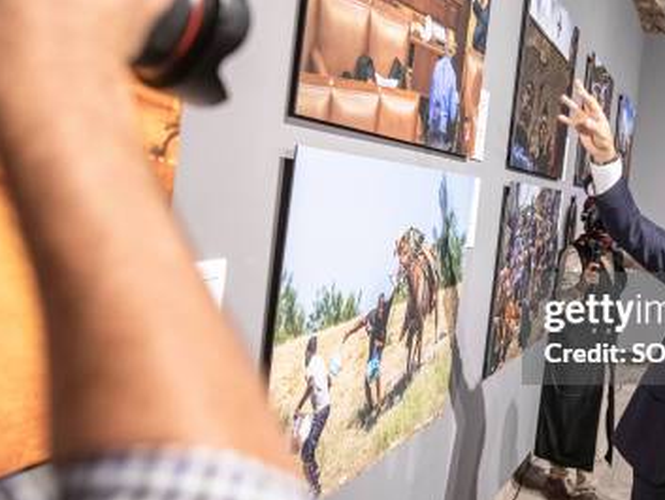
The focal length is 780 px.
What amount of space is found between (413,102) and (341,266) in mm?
463

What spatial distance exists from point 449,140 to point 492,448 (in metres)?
1.94

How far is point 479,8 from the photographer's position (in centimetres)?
227

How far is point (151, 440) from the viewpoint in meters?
0.39

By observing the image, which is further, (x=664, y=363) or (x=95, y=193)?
(x=664, y=363)

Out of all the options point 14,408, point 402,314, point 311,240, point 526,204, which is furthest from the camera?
point 526,204

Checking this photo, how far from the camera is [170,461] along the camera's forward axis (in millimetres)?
394

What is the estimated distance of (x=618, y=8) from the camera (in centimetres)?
552

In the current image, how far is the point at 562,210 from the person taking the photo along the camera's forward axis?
4.38 metres

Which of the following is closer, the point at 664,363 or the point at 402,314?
the point at 402,314

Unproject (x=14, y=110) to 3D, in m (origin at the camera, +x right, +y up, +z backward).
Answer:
(-0.15, 0.07, -0.39)

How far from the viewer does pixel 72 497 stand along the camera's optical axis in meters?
0.42

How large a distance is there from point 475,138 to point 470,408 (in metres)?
1.16

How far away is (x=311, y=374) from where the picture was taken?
1.69 metres

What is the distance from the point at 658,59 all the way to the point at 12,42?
788 cm

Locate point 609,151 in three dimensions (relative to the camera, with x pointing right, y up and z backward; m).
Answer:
(0.91, 0.32, -2.50)

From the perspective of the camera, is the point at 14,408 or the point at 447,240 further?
the point at 447,240

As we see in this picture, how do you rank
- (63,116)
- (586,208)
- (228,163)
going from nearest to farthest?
(63,116)
(228,163)
(586,208)

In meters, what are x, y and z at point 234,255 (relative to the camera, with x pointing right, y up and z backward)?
(-0.17, -0.01, -1.38)

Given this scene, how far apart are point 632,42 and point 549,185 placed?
3336mm

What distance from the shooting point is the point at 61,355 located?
395 millimetres

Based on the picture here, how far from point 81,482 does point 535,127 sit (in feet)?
10.2

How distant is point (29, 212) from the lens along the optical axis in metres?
0.39
